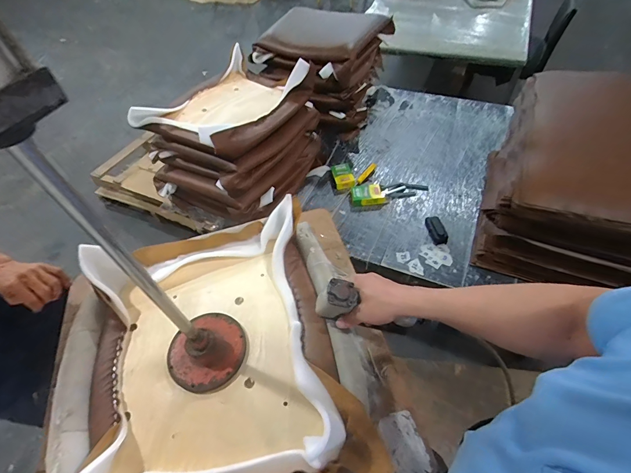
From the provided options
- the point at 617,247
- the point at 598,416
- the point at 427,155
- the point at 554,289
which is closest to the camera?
the point at 598,416

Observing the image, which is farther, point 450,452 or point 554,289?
point 450,452

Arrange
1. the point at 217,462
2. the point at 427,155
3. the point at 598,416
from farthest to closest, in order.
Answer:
1. the point at 427,155
2. the point at 217,462
3. the point at 598,416

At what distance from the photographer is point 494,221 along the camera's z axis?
0.927 meters

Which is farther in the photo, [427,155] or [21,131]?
[427,155]

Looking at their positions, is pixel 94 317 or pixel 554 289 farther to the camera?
pixel 94 317

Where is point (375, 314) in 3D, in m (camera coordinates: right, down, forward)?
(0.093, 0.122, 0.533)

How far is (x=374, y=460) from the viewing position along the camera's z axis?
0.507 metres

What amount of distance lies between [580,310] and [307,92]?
3.709 ft

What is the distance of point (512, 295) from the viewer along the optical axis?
0.445m

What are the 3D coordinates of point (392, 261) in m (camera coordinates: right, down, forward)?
(0.258, 0.085, 1.142)

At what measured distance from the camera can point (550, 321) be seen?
41.9cm

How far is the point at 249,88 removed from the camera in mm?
1302

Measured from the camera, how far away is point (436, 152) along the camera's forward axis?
1.449m

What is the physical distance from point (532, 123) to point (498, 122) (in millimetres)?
617

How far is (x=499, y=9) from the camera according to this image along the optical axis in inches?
89.43

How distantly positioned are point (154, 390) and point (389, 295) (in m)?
0.460

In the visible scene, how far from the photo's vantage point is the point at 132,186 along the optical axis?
89.51 inches

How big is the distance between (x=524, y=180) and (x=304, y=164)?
0.783m

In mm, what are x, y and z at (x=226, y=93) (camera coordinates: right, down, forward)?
(-329, -530, 1264)

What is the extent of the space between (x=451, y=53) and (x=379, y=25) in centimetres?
94.3

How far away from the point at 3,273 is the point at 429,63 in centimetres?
240.7

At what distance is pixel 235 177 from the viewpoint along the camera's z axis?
1107 mm
